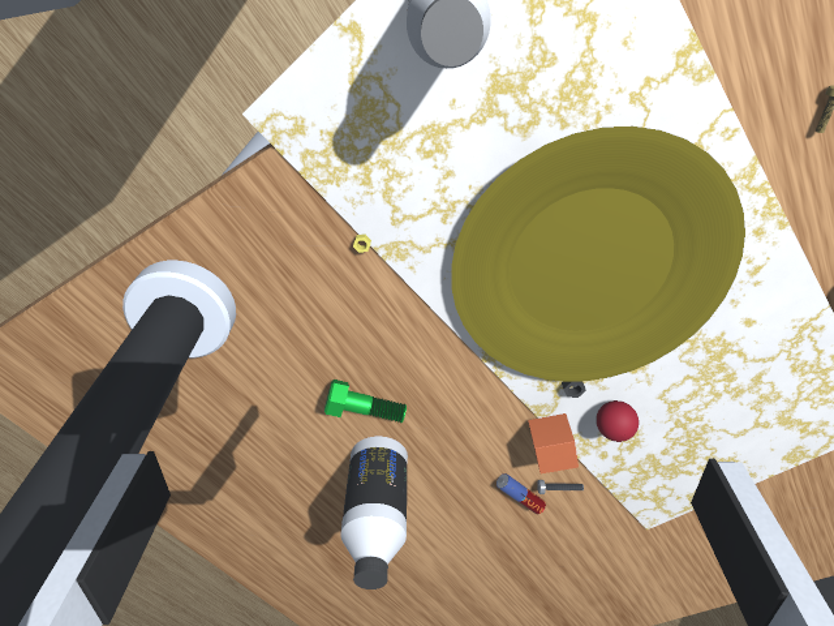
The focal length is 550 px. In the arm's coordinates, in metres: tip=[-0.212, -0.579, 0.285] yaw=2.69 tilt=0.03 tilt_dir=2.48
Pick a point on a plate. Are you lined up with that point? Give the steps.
Plate: at (598, 253)
Spot straight below the gripper: (418, 73)
Offset right in the picture ≈ 0.148 m
Offset up in the picture ≈ -0.140 m
Picture right, in the arm's axes = (cos(yaw), sin(yaw)) = (cos(2.69), sin(2.69)) = (-0.900, 0.436)
Picture up, in the arm's axes = (-sin(yaw), cos(yaw)) = (-0.436, -0.900)
Move = offset right × picture right + offset up × picture up = 0.148 × (-0.900, 0.436) + (-0.140) × (-0.436, -0.900) = (-0.072, 0.191) m
Goal = tip + move = (-0.212, -0.579) + (-0.072, 0.191) = (-0.284, -0.388) m
Length of the move = √((-0.072)² + 0.191²) = 0.204 m
Lined up (within 0.02 m)? 0.204 ≥ 0.02, so no
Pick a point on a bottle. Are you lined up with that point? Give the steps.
Bottle: at (447, 30)
Spot straight below the gripper: (418, 73)
Offset right in the picture ≈ 0.013 m
Offset up in the picture ≈ 0.041 m
Picture right, in the arm's axes = (cos(yaw), sin(yaw)) = (cos(2.69), sin(2.69)) = (-0.900, 0.436)
Picture up, in the arm's axes = (-sin(yaw), cos(yaw)) = (-0.436, -0.900)
Move = offset right × picture right + offset up × picture up = 0.013 × (-0.900, 0.436) + 0.041 × (-0.436, -0.900) = (-0.030, -0.031) m
Goal = tip + move = (-0.212, -0.579) + (-0.030, -0.031) = (-0.242, -0.610) m
Length of the move = √((-0.030)² + (-0.031)²) = 0.043 m
Lined up (within 0.02 m)? 0.043 ≥ 0.02, so no
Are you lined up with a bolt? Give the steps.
Bolt: at (361, 403)
Spot straight below the gripper: (418, 73)
Offset right in the picture ≈ -0.058 m
Offset up in the picture ≈ -0.290 m
Picture right, in the arm's axes = (cos(yaw), sin(yaw)) = (cos(2.69), sin(2.69)) = (-0.900, 0.436)
Picture up, in the arm's axes = (-sin(yaw), cos(yaw)) = (-0.436, -0.900)
Move = offset right × picture right + offset up × picture up = -0.058 × (-0.900, 0.436) + (-0.290) × (-0.436, -0.900) = (0.179, 0.236) m
Goal = tip + move = (-0.212, -0.579) + (0.179, 0.236) = (-0.033, -0.343) m
Length of the move = √(0.179² + 0.236²) = 0.296 m
Lined up (within 0.02 m)? 0.296 ≥ 0.02, so no
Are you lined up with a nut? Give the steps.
Nut: at (360, 247)
Spot straight below the gripper: (418, 73)
Offset right in the picture ≈ -0.050 m
Offset up in the picture ≈ -0.132 m
Picture right, in the arm's axes = (cos(yaw), sin(yaw)) = (cos(2.69), sin(2.69)) = (-0.900, 0.436)
Picture up, in the arm's axes = (-sin(yaw), cos(yaw)) = (-0.436, -0.900)
Move = offset right × picture right + offset up × picture up = -0.050 × (-0.900, 0.436) + (-0.132) × (-0.436, -0.900) = (0.103, 0.097) m
Goal = tip + move = (-0.212, -0.579) + (0.103, 0.097) = (-0.109, -0.482) m
Length of the move = √(0.103² + 0.097²) = 0.141 m
Lined up (within 0.02 m)? 0.141 ≥ 0.02, so no
